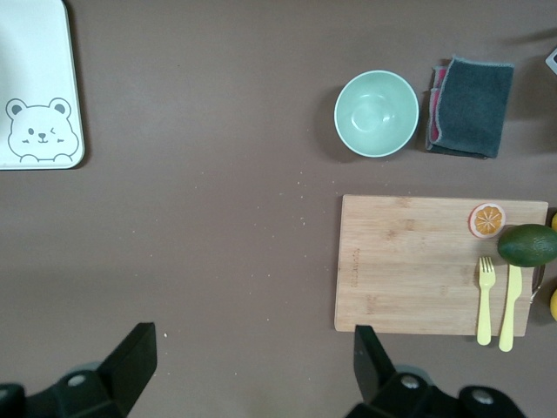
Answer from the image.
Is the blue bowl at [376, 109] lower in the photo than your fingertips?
no
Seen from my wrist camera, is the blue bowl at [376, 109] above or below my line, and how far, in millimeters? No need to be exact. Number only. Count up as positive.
173
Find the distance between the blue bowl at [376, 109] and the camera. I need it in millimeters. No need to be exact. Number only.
514
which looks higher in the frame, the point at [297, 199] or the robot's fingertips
the point at [297, 199]
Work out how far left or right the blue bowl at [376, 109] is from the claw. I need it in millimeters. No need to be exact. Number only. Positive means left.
-161
